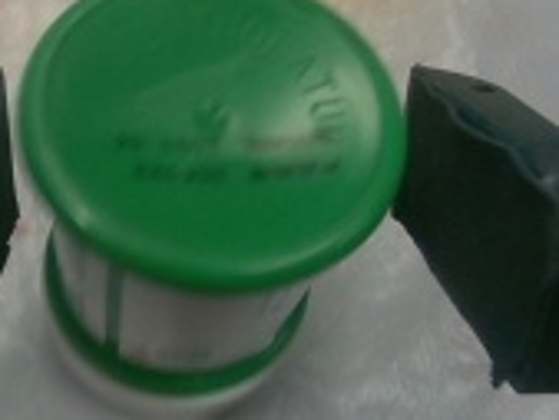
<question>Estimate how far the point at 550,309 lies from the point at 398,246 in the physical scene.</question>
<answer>0.052 m</answer>
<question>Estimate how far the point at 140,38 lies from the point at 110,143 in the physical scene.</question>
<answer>0.014 m</answer>
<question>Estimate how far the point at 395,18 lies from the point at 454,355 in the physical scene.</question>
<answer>0.068 m</answer>
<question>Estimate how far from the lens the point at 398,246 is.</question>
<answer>0.130 m</answer>
